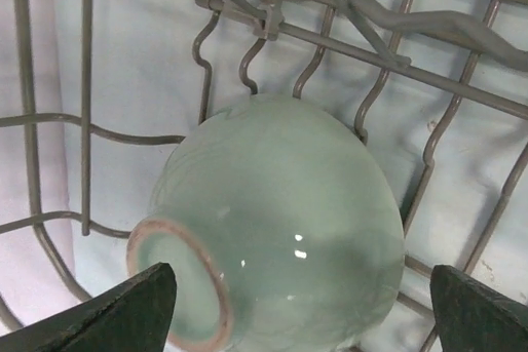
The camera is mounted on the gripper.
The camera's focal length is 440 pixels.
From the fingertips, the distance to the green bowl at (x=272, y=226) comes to 1.9 centimeters.
